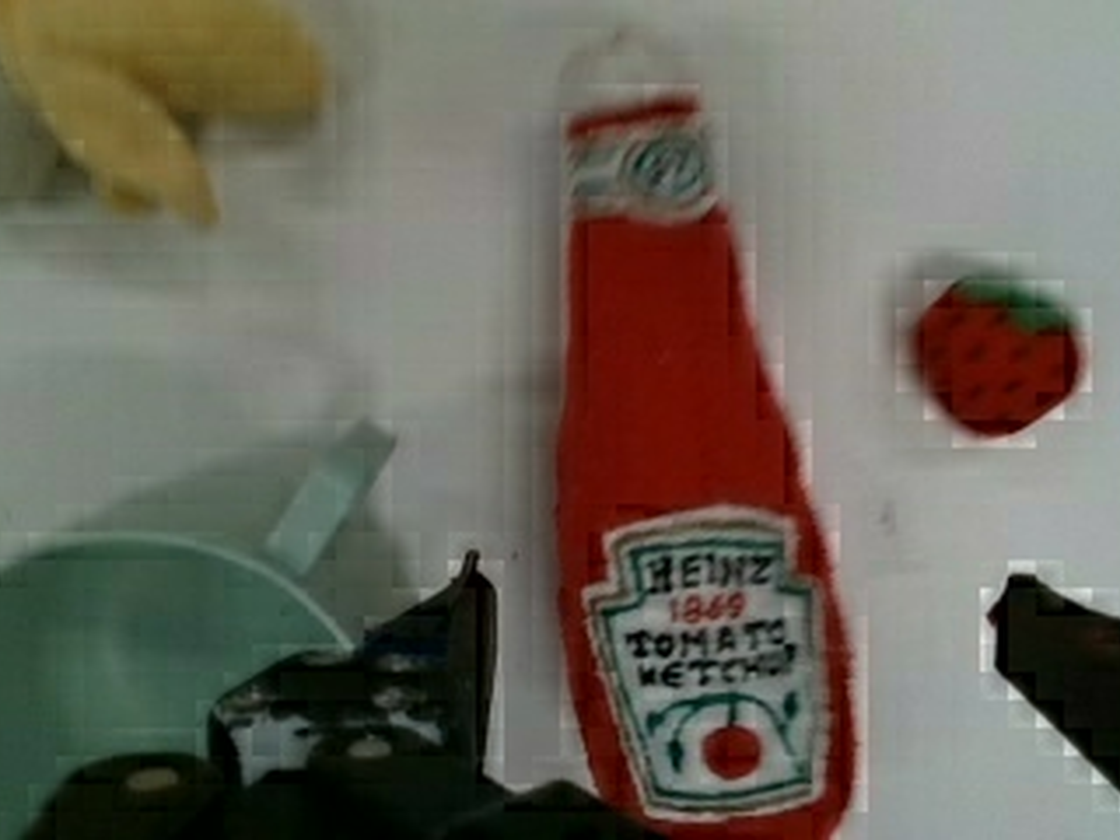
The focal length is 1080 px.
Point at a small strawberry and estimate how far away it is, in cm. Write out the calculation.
Pixel: (995, 334)
Edge pixels: (942, 296), (1051, 405)
Span in pixels = sqrt((1051 - 942)**2 + (405 - 296)**2) = 154 px
True span ~ 4.0 cm
Depth = focal length * true span / span in pixels = 1080 * 4.0 / 154 = 28.1 cm
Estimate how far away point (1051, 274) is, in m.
0.304
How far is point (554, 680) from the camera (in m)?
0.290
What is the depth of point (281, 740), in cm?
10.4
